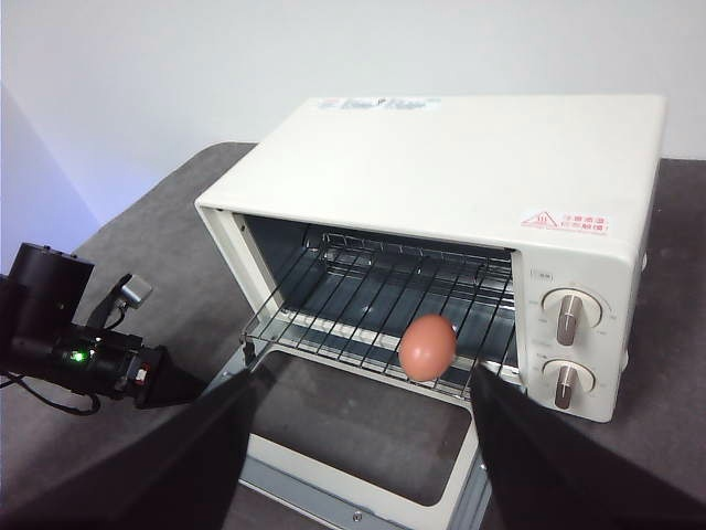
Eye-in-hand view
depth at the egg located at x=428, y=347: 393 mm
left/right shift for the egg located at x=428, y=347: 52 mm right
